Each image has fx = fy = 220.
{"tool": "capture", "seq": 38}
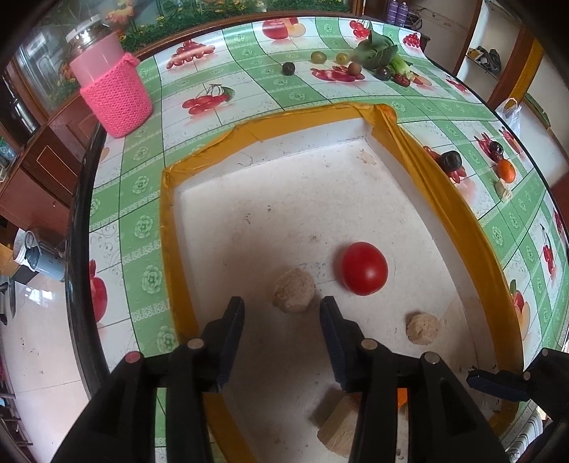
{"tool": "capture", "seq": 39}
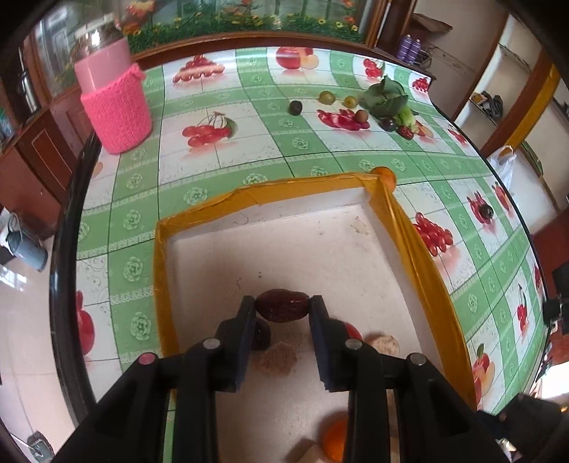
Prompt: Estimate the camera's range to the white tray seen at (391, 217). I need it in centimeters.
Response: 16.4

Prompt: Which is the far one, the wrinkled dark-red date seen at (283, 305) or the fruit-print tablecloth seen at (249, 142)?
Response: fruit-print tablecloth

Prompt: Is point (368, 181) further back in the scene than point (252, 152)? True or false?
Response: False.

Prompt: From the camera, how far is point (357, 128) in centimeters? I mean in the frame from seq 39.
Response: 27.5

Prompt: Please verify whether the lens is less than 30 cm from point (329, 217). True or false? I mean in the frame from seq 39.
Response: True.

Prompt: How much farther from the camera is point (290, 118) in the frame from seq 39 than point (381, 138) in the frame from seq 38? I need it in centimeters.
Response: 10.1

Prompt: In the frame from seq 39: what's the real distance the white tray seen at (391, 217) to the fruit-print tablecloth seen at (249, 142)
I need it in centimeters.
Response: 17.1

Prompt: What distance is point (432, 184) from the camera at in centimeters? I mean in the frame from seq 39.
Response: 24.7

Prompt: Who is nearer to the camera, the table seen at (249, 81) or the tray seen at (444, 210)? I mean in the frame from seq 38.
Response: tray

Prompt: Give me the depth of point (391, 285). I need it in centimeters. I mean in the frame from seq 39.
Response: 17.1

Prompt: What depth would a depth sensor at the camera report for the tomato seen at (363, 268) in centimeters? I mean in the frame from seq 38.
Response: 11.6

